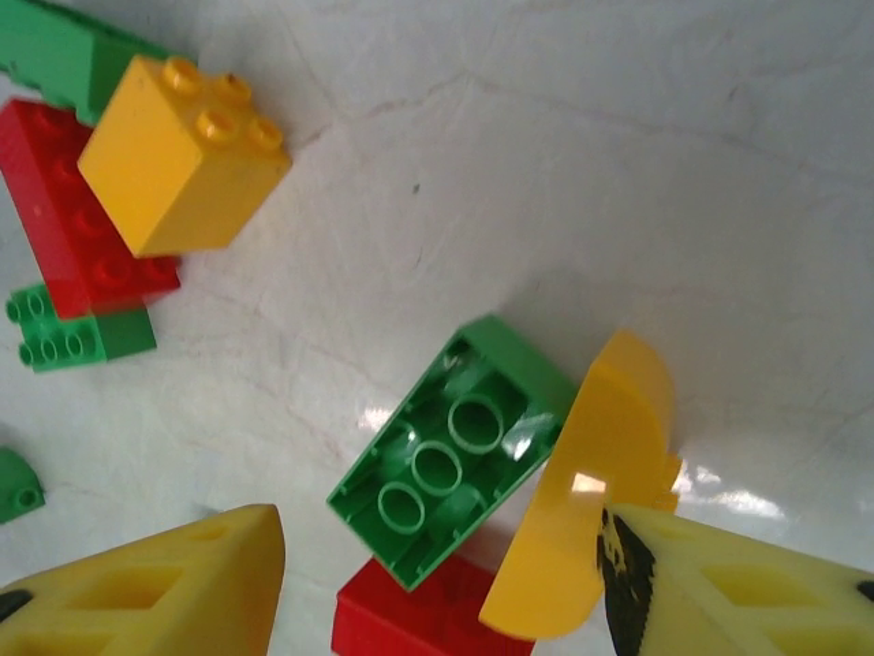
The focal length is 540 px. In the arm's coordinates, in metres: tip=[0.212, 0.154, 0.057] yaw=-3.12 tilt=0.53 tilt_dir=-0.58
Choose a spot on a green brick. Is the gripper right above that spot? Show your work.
Green brick: at (474, 429)
Spot straight below the gripper: (504, 457)
Offset right in the image: about -0.006 m
Offset up in the image: about 0.007 m
Image right, in the arm's axes = (cos(yaw), sin(yaw)) = (cos(-3.12), sin(-3.12)) = (-1.000, -0.022)
Image up, in the arm's axes = (-sin(yaw), cos(yaw)) = (0.022, -1.000)
Move = offset right * image right + offset up * image up = -0.006 * (-1.000, -0.022) + 0.007 * (0.022, -1.000) = (0.006, -0.007) m
New position = tip + move = (0.212, 0.154) + (0.006, -0.007) = (0.218, 0.147) m
Length of the move = sqrt(0.006^2 + (-0.007)^2) = 0.009 m
Lined up (within 0.02 m)? 0.009 < 0.02, so yes
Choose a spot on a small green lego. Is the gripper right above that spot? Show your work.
Small green lego: at (22, 498)
Spot straight below the gripper: (504, 457)
Offset right in the image: about -0.240 m
Offset up in the image: about -0.067 m
Image right, in the arm's axes = (cos(yaw), sin(yaw)) = (cos(-3.12), sin(-3.12)) = (-1.000, -0.022)
Image up, in the arm's axes = (-sin(yaw), cos(yaw)) = (0.022, -1.000)
Move = offset right * image right + offset up * image up = -0.240 * (-1.000, -0.022) + (-0.067) * (0.022, -1.000) = (0.239, 0.072) m
New position = tip + move = (0.212, 0.154) + (0.239, 0.072) = (0.451, 0.226) m
Length of the move = sqrt(0.239^2 + 0.072^2) = 0.250 m
Lined up (within 0.02 m)? 0.250 >= 0.02, so no
